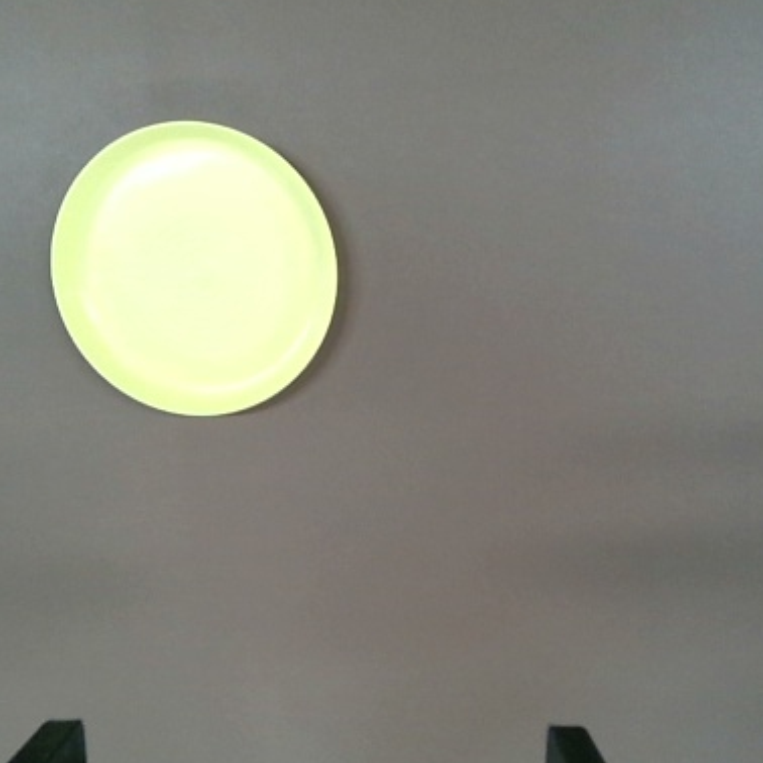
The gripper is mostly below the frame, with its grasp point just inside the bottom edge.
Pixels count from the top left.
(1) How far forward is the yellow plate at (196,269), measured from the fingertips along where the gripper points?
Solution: about 0.372 m
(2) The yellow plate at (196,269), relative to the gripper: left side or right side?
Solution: left
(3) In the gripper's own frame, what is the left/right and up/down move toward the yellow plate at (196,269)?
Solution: left 0.104 m, up 0.145 m
